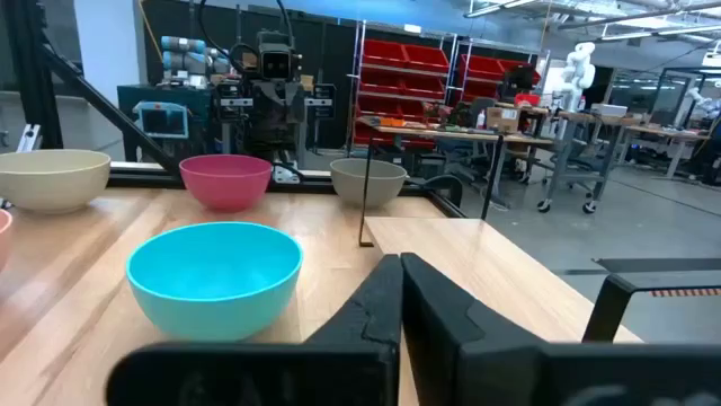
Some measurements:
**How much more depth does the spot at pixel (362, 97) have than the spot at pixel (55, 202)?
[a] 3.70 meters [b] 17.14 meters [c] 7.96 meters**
a

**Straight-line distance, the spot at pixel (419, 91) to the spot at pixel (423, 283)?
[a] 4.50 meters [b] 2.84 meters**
a

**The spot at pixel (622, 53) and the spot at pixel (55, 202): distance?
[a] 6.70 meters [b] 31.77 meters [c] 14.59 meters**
a

